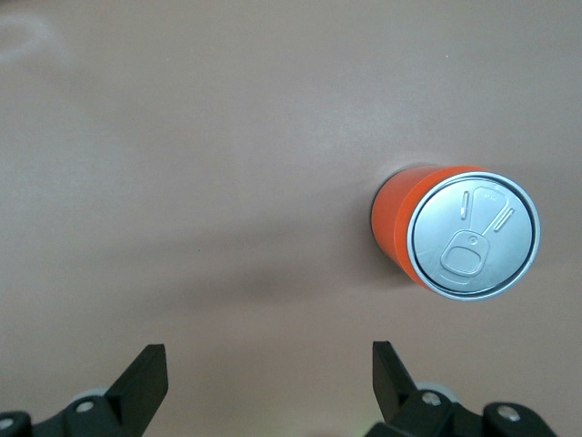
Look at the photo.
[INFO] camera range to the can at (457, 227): 17 inches
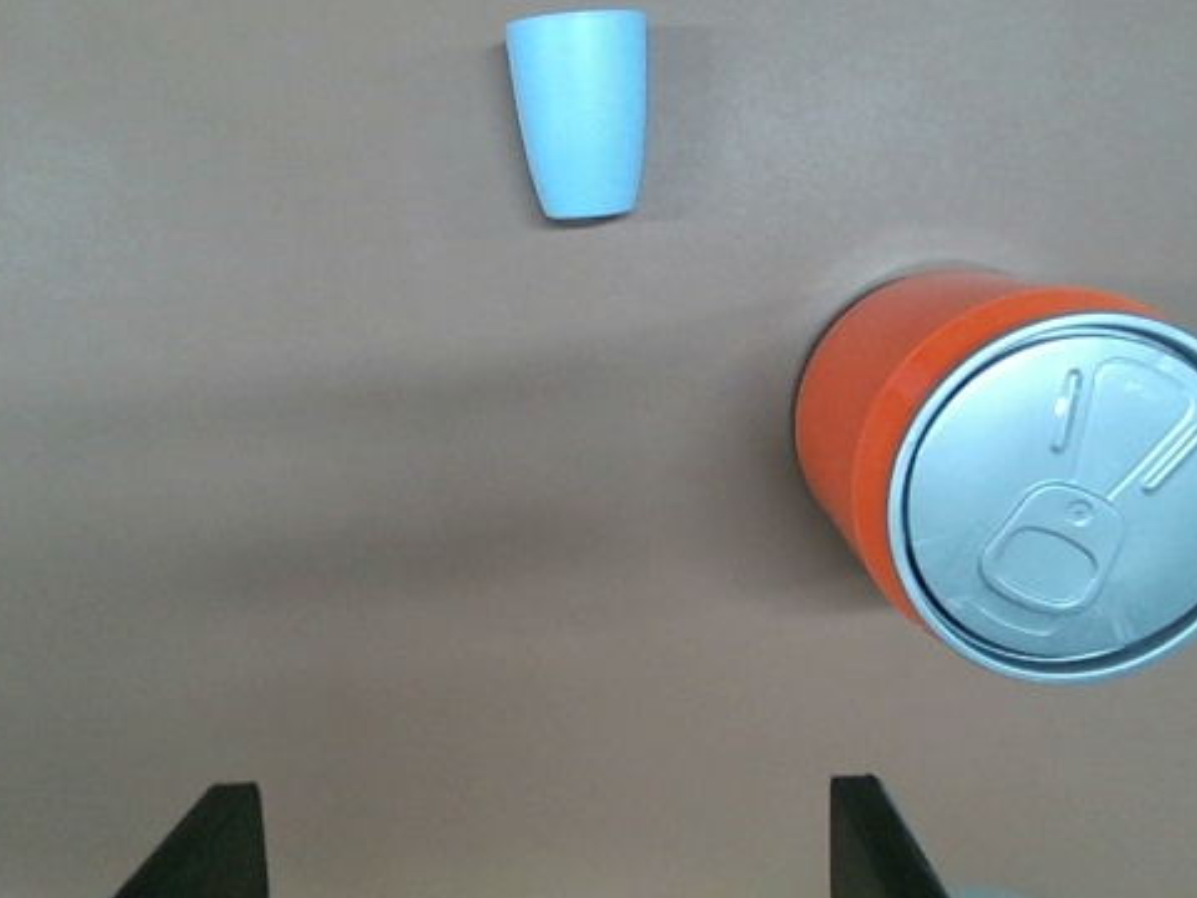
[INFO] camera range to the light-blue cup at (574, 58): 20 inches
